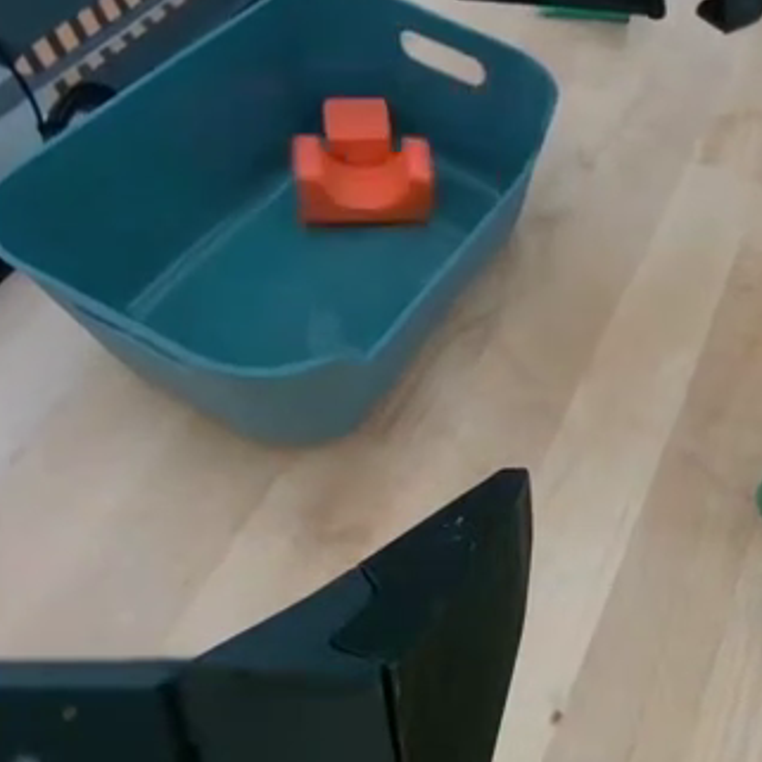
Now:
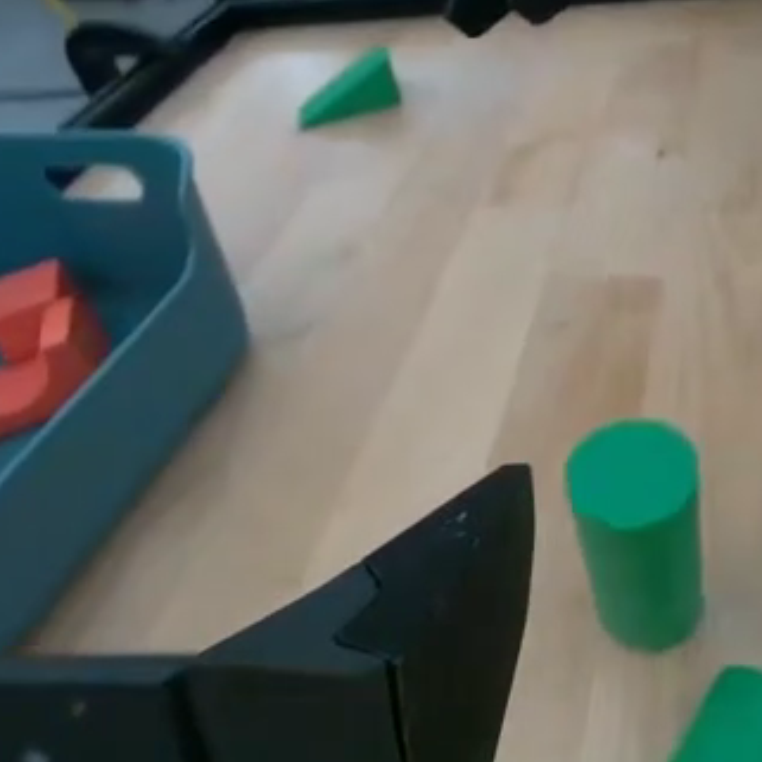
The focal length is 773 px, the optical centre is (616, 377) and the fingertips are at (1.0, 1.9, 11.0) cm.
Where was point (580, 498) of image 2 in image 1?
out of view
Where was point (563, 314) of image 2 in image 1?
[750, 279]
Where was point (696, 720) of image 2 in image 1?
out of view
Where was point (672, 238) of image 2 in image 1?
out of view
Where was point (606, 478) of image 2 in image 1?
out of view
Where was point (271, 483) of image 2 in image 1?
[536, 339]
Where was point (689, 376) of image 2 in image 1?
out of view
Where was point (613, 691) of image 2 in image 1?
out of view
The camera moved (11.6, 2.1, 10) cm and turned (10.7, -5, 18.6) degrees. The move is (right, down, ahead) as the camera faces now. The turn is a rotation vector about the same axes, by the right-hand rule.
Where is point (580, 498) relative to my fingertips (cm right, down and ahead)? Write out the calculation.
Same point in image 1: out of view, so can't triangulate
Depth by eye ≈ 16.4 cm
Right of the camera = (x - centre x) · depth / focal length = (580 - 616) · 16.4 / 773 = -0.8 cm
Down from the camera = (y - centre y) · depth / focal length = (498 - 377) · 16.4 / 773 = 2.6 cm
Offset = (right, down, depth) - fingertips = (-0.8, 2.6, 16.4) - (1.0, 1.9, 11.0) = (-1.8, 0.7, 5.4) cm
Between the fingers? no
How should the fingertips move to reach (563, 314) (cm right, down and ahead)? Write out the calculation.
Same point in image 1: (750, 279)
Lens distortion: small
Without the rotation = (750, 279) rotated by (-10.7, 5, -18.6) degrees = (802, 372)
Shift in x = 802 - 563 = 239 px
Pixels from centre = 802 - 616 = 186 px
Depth = (focal length · move right - pixels from centre · move ahead) / shift = (773 · 11.6 - 186 · 10) / 239 = (8966.8 - 1860) / 239 = 7106.8 / 239 = 29.7 cm
Right of the camera = (x - centre x) · depth / focal length = (563 - 616) · 29.7 / 773 = -2.0 cm
Down from the camera = (y - centre y) · depth / focal length = (314 - 377) · 29.7 / 773 = -2.4 cm
Offset = (right, down, depth) - fingertips = (-2.0, -2.4, 29.7) - (1.0, 1.9, 11.0) = (-3.0, -4.3, 18.7) cm
Between the fingers? no
